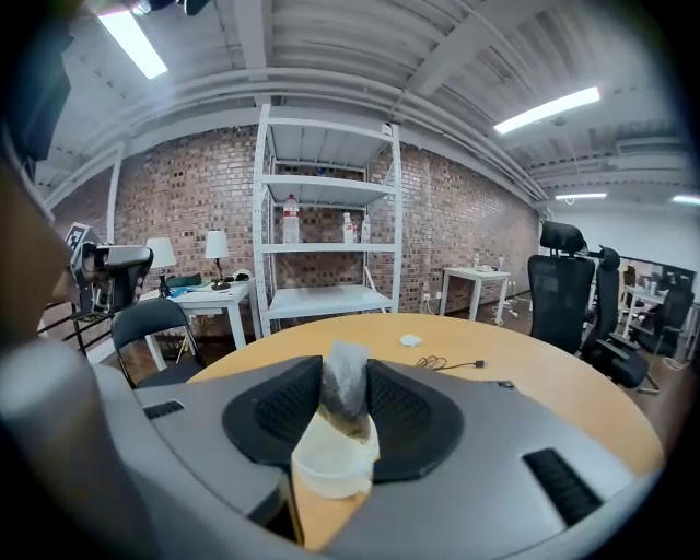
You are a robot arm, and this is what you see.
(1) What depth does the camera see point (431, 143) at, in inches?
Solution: Point (431, 143) sits 63.2 inches from the camera.
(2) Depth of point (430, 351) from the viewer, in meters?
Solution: The z-distance from the camera to point (430, 351) is 0.377 meters.
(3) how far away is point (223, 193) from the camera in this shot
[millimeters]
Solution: Point (223, 193) sits 1230 millimeters from the camera.
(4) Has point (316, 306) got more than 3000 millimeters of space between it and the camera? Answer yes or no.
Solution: no
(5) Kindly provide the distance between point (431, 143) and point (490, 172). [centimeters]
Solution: The Euclidean distance from point (431, 143) to point (490, 172) measures 134.8 centimeters.
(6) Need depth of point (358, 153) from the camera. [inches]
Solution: From where the picture was taken, point (358, 153) is about 45.7 inches away.
